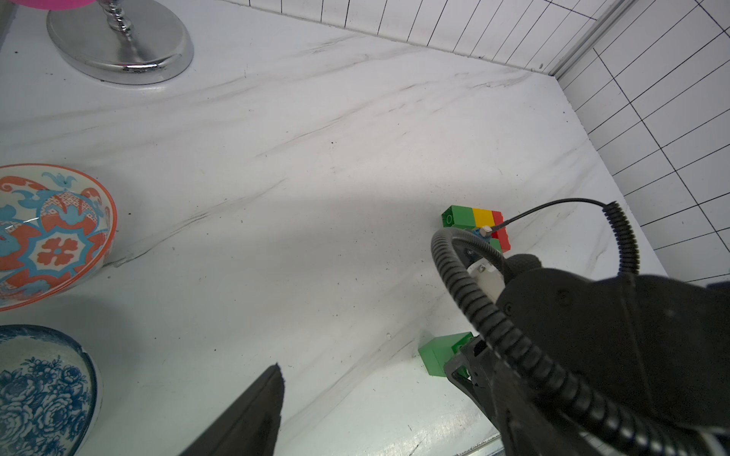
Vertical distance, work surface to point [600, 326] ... 10 inches
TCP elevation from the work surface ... 9 inches
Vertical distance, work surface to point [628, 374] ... 10 inches
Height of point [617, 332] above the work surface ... 10 inches
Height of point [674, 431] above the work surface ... 10 inches
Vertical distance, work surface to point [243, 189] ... 0 inches
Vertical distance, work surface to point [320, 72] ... 0 inches
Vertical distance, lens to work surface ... 13 inches
